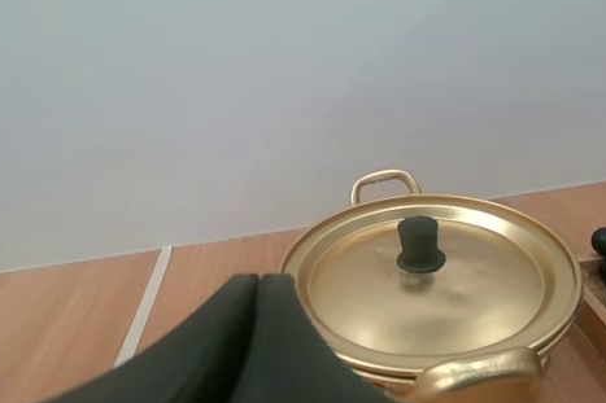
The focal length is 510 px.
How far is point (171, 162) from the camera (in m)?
0.48
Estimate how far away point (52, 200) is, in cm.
48.7
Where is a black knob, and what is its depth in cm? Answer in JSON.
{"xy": [418, 242], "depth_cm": 28.2}
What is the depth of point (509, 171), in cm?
50.3
